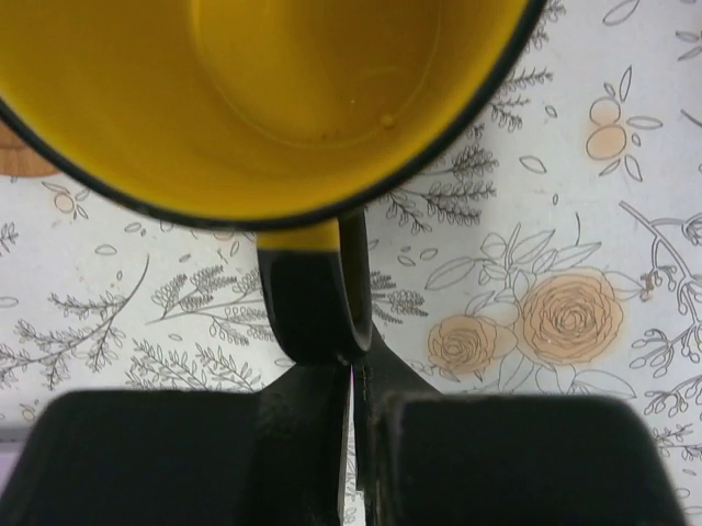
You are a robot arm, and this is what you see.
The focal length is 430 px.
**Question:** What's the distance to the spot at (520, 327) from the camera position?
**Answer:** about 0.166 meters

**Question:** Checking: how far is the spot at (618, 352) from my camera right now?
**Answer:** about 0.165 meters

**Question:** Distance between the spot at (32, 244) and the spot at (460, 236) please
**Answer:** about 0.171 meters

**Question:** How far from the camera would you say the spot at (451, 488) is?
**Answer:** about 0.029 meters

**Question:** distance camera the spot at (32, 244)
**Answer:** about 0.173 meters

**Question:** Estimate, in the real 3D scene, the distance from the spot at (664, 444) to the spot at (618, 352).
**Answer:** about 0.049 meters

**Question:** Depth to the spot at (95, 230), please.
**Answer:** about 0.169 meters

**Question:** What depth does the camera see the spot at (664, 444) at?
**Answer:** about 0.176 meters

